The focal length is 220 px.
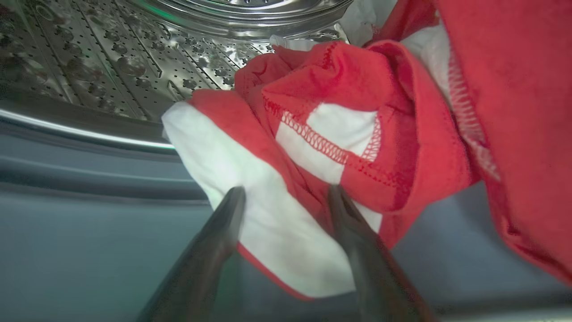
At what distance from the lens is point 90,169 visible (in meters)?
0.109

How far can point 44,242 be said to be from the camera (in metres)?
0.086

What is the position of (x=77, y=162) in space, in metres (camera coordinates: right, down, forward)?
(-0.107, -0.006, 0.109)

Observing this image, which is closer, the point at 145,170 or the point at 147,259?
the point at 147,259

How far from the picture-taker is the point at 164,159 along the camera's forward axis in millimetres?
125

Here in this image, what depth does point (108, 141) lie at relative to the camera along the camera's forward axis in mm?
119

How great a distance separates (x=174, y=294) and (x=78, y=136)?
0.115 metres

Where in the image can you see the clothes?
(339, 103)

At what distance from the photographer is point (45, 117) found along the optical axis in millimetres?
109

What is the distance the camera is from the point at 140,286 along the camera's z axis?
9.0 centimetres

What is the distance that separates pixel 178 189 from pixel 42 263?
0.060 meters

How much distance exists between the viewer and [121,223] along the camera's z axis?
0.330ft

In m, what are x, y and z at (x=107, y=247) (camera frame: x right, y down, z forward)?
(-0.078, 0.032, 0.093)

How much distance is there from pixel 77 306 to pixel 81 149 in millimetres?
78

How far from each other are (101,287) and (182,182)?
57 mm

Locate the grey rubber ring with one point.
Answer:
(89, 178)

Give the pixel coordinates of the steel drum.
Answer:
(112, 57)

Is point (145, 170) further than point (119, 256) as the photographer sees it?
Yes

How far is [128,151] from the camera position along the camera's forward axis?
0.399ft
